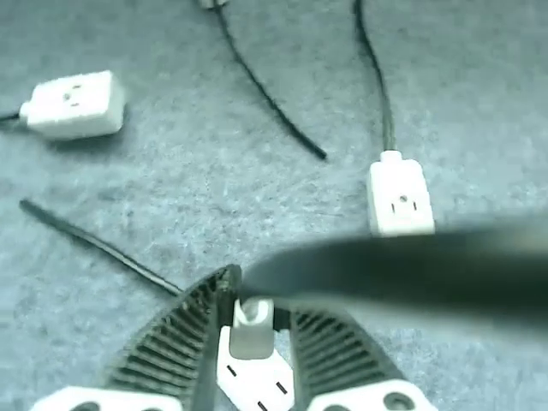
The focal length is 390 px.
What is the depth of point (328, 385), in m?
0.08
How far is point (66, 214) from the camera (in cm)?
22.1
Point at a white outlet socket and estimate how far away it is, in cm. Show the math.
Location: (398, 201)
Edges: (368, 194), (427, 189)
Apparent size = sqrt((427 - 368)**2 + (194 - 189)**2) = 59 px
Real size ~ 3.2 cm
Distance = focal length * real size / apparent size = 390 * 3.2 / 59 = 21.2 cm
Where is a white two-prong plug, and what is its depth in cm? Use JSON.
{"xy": [250, 347], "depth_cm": 11.1}
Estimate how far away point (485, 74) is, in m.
0.26
